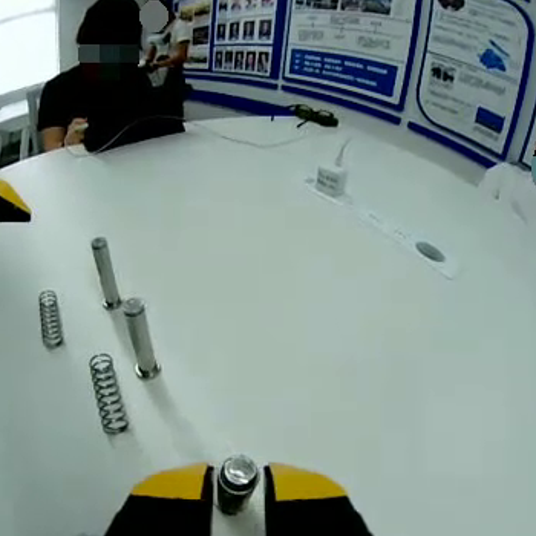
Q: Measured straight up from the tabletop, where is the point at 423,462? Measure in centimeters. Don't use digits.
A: zero centimetres
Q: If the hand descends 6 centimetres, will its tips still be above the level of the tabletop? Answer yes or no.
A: no
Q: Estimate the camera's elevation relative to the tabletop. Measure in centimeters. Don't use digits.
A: seventeen centimetres
